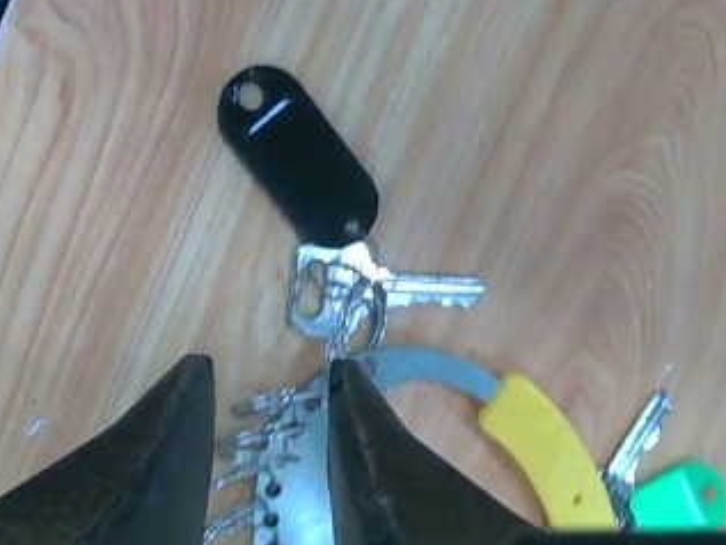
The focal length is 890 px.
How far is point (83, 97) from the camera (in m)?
0.20
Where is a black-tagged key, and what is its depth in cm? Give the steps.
Pixel: (271, 120)
Endpoints: (235, 75), (359, 239)
Span in pixels = √((359 − 235)² + (239 − 75)²) = 206 px
Real span ≈ 4.9 cm
Distance from the camera = focal length × real span ÷ span in pixels = 890 × 4.9 ÷ 206 = 21.2 cm
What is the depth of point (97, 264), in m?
0.20
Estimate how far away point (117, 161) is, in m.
0.20
